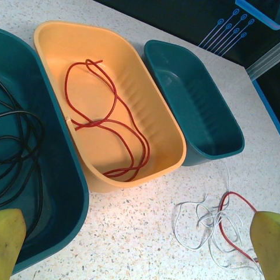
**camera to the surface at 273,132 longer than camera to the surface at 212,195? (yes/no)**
Yes

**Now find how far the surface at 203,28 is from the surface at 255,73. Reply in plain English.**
Straight-line distance, the surface at 255,73 to the surface at 203,28: 312 mm.

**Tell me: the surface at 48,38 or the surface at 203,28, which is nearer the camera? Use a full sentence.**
Of the surface at 48,38 and the surface at 203,28, the shallower in depth is the surface at 48,38.

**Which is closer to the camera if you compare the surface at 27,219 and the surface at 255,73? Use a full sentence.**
Between the surface at 27,219 and the surface at 255,73, the one closer to the camera is the surface at 27,219.

